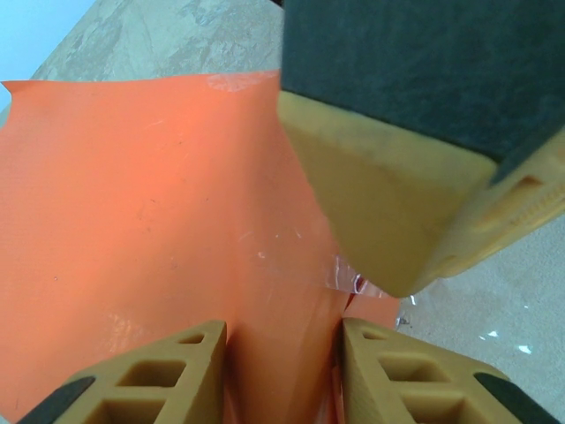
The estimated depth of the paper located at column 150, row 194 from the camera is 130mm.
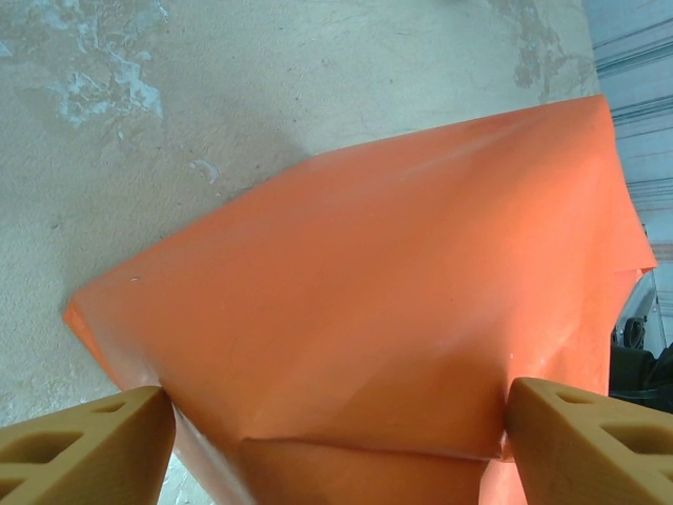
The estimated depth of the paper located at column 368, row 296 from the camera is 85mm.
